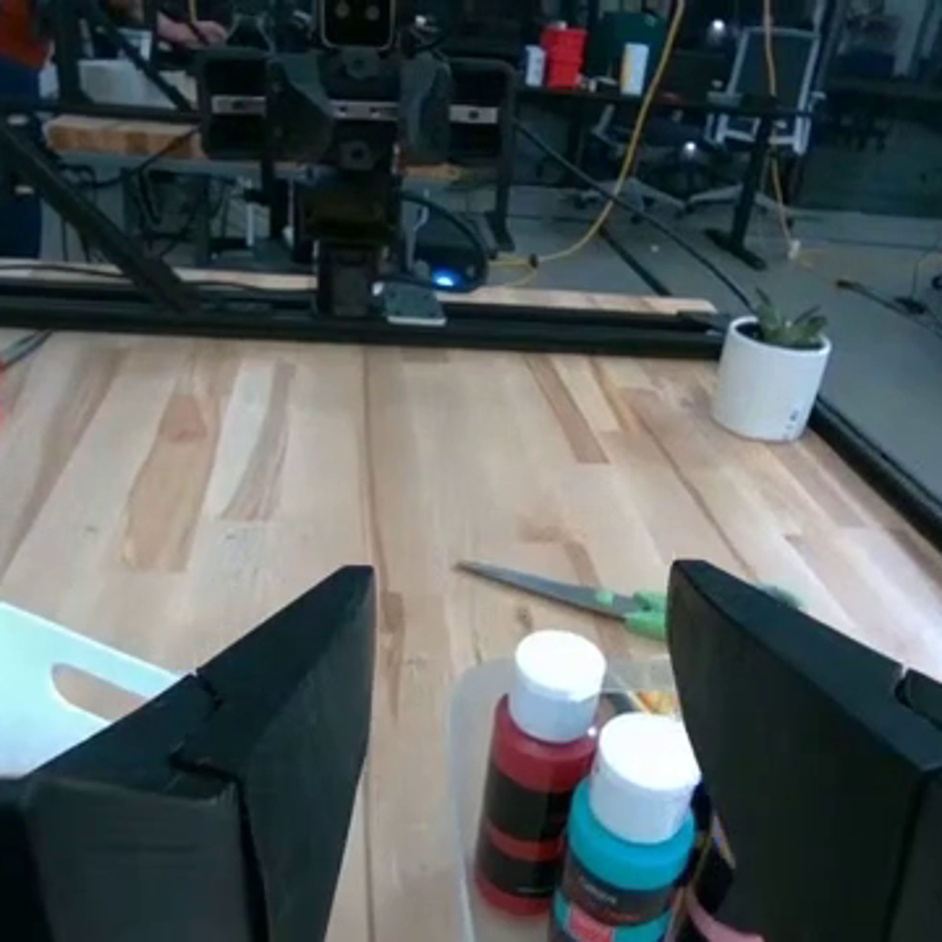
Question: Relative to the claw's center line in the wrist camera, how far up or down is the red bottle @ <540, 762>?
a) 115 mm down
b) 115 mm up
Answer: a) 115 mm down

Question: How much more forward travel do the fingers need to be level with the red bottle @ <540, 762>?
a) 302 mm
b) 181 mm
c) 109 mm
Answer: c) 109 mm

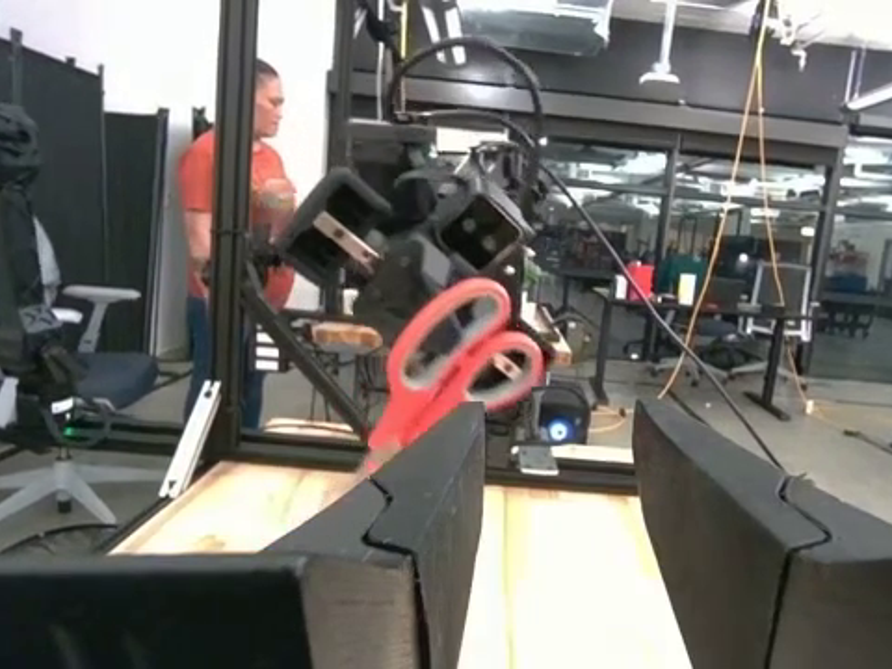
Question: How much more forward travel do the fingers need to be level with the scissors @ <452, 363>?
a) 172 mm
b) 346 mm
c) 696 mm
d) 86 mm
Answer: a) 172 mm

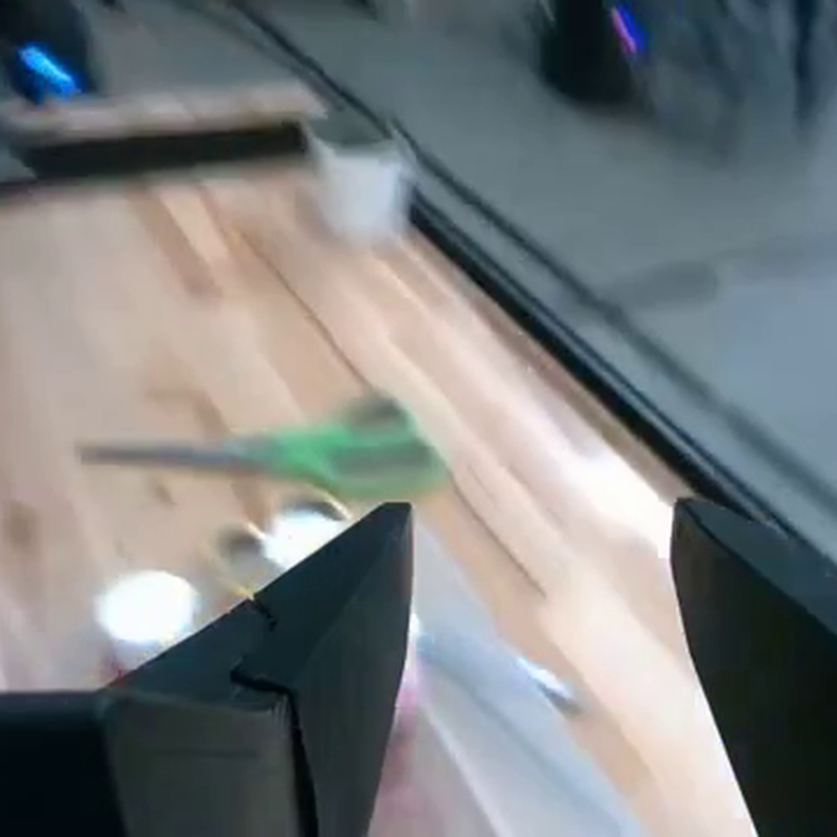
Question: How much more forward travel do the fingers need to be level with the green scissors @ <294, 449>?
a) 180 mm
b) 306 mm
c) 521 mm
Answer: b) 306 mm

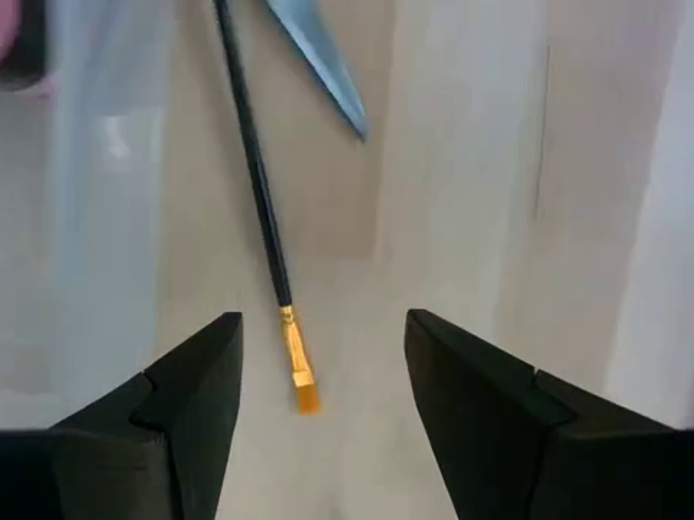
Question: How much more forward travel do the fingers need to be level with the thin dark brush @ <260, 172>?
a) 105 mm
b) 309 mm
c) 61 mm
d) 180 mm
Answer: c) 61 mm

